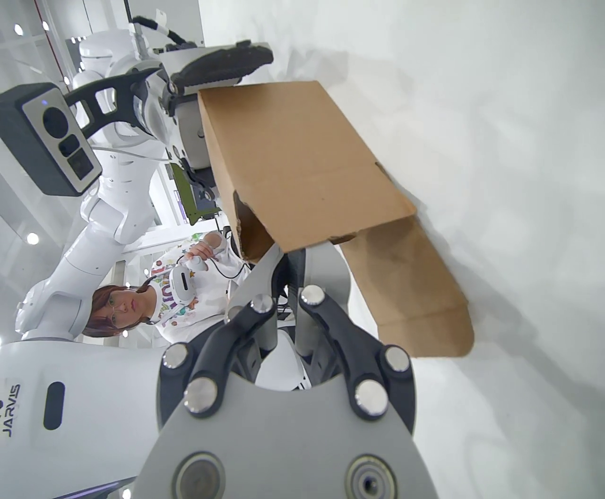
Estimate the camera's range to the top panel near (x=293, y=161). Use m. 0.113 metres.
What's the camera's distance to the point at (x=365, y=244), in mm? Roughly 150 millimetres.
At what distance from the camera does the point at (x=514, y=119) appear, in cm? Estimated at 6.3 centimetres.
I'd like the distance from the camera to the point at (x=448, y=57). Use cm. Approximately 7.5 centimetres.
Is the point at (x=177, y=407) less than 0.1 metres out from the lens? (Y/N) Y.
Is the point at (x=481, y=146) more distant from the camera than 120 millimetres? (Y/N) N.
